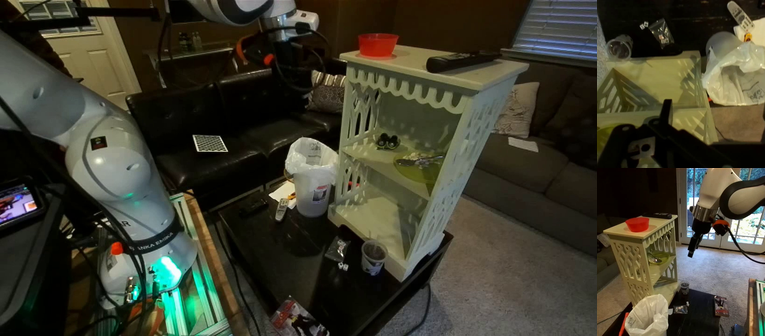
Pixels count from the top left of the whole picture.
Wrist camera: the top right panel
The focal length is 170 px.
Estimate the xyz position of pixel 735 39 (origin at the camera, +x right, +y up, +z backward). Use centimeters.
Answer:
(22.1, 18.0, -68.9)

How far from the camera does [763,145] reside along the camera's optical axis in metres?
0.095

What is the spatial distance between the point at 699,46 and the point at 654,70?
237mm

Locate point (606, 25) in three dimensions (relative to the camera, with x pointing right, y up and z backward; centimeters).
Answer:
(-31.8, 25.1, -74.8)

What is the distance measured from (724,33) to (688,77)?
25.2 cm

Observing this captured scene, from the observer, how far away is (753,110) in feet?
4.420

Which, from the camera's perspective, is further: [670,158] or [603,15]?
[603,15]

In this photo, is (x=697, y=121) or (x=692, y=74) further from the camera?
(x=692, y=74)

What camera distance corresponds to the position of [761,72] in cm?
59.3

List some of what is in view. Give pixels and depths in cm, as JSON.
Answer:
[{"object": "white-lined bin", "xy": [741, 77], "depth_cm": 61.6}]

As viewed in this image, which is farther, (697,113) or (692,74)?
(692,74)

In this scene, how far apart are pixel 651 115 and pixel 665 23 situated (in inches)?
16.67

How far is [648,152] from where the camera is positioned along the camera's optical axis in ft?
0.381

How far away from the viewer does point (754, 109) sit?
133.8 centimetres

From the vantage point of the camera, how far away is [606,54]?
4.057 feet

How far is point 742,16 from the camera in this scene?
0.713 meters

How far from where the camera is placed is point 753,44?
506 mm

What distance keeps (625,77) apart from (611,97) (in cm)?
13.8
